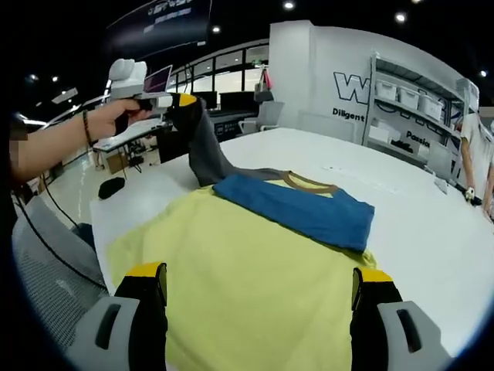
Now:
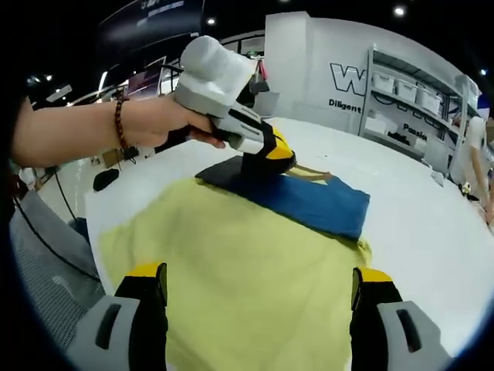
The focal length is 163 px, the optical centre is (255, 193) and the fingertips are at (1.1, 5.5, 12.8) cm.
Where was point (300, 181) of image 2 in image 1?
[306, 194]
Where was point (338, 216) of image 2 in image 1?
[344, 229]
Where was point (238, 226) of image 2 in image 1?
[245, 238]
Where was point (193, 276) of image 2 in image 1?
[200, 285]
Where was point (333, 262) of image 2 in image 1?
[339, 275]
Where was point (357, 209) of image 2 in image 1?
[362, 221]
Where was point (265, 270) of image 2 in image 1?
[272, 282]
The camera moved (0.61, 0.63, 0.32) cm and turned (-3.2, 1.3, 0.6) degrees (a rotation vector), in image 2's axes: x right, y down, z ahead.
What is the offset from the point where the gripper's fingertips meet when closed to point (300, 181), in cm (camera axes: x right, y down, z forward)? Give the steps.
Match in image 1: (306, 194)
Lens distortion: small
Without the rotation = (306, 194) rotated by (3.2, -1.3, -0.6) degrees = (302, 184)
Shift in y = 184 - 181 = 3 px, too small to triangulate
Depth ≈ 32.4 cm
Right of the camera ≈ 9.1 cm
Down from the camera ≈ -2.4 cm
From the fingertips = (right, down, depth) - fingertips = (9.1, -2.4, 32.4) - (1.1, 5.5, 12.8) = (8.0, -7.9, 19.6) cm
Between the fingers? no
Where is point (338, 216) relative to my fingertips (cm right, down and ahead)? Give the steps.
Match in image 1: (344, 229)
Lens distortion: too large to triangulate
Depth ≈ 23.4 cm
Right of the camera ≈ 13.1 cm
Down from the camera ≈ 3.7 cm
From the fingertips = (right, down, depth) - fingertips = (13.1, 3.7, 23.4) - (1.1, 5.5, 12.8) = (12.0, -1.8, 10.6) cm
Between the fingers? no
